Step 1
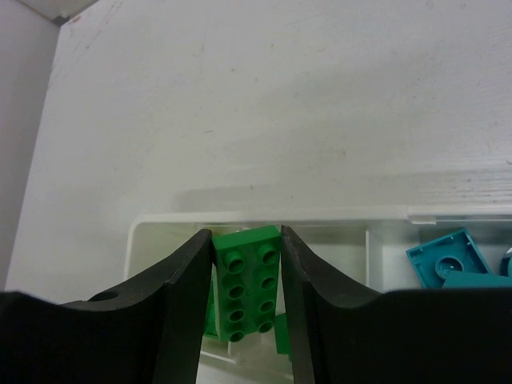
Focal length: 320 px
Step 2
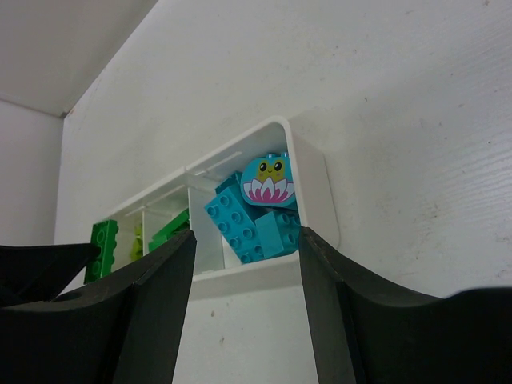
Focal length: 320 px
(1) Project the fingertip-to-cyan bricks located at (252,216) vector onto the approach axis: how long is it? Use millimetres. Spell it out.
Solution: Sixty-nine millimetres.
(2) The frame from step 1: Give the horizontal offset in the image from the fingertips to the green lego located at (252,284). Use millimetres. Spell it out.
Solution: Three millimetres right.
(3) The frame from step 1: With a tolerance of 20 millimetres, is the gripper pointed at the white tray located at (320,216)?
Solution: No.
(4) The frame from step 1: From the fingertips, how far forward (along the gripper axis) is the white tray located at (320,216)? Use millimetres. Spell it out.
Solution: Fifteen millimetres.
